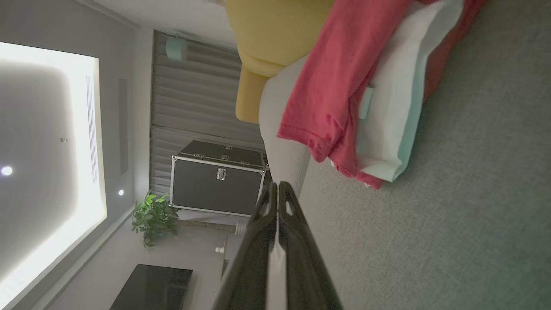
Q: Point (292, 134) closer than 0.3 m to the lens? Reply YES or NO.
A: YES
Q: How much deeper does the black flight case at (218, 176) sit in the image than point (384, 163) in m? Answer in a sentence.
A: The distance from the camera to the black flight case at (218, 176) exceeds that to point (384, 163) by 2.59 m.
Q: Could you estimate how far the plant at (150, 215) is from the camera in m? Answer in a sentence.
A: From the viewpoint of this photo, the plant at (150, 215) is 3.07 m away.
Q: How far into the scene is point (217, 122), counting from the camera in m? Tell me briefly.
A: The picture puts point (217, 122) at a depth of 3.63 m.
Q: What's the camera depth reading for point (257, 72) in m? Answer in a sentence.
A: From where the picture was taken, point (257, 72) is about 2.28 m away.
